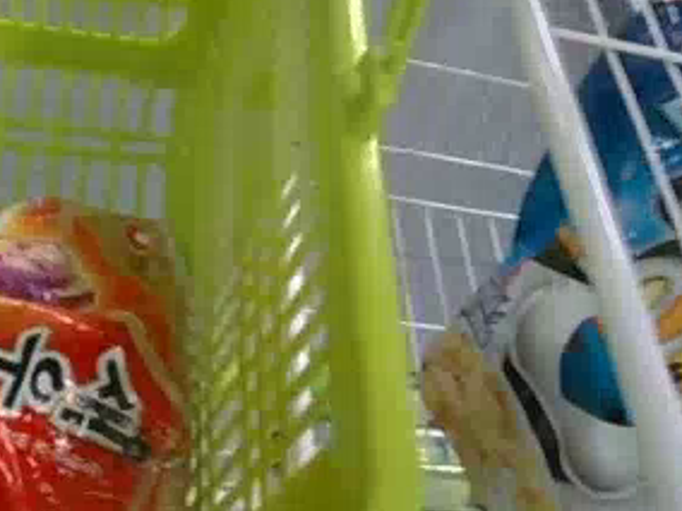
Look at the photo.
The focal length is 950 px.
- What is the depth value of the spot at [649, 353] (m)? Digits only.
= 0.235
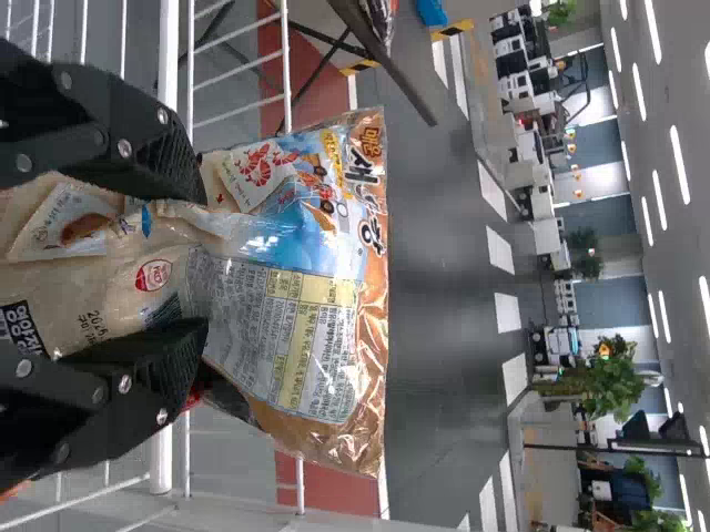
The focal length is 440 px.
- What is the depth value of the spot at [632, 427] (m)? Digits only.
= 4.591
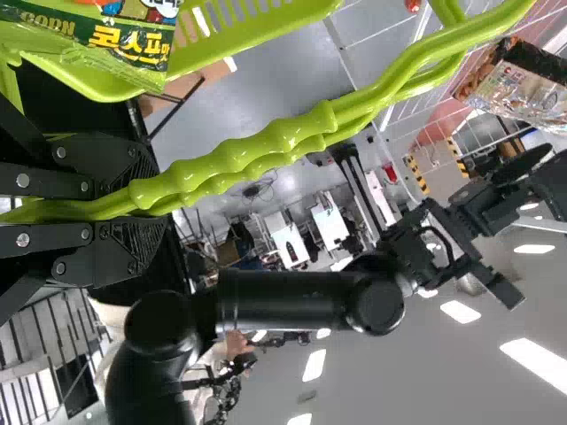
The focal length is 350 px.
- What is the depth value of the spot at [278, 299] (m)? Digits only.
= 0.424
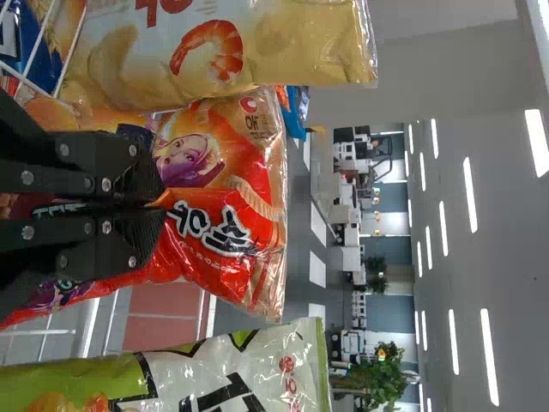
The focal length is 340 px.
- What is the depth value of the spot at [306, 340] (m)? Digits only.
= 0.224
